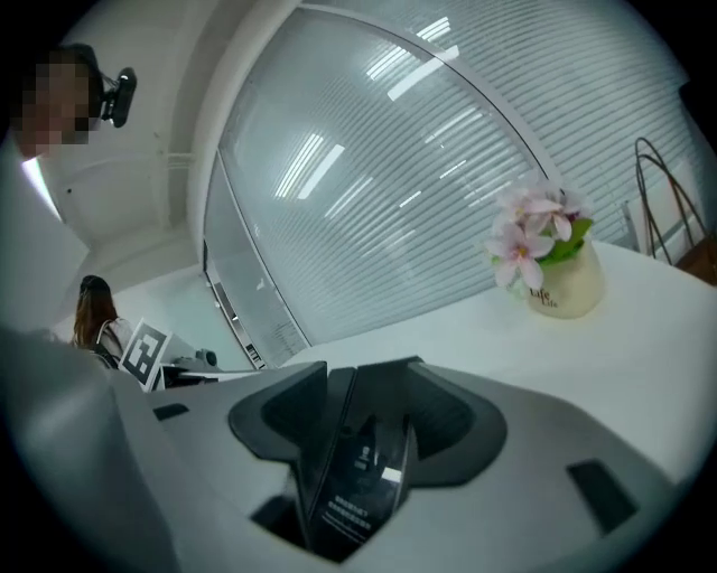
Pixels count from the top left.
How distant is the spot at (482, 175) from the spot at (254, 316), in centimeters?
136.0
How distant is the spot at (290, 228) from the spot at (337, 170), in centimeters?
30.3
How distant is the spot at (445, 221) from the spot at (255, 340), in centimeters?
147.9
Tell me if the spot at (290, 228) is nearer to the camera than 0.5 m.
No
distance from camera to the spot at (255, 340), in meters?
1.207
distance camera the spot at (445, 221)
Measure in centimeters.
37.9
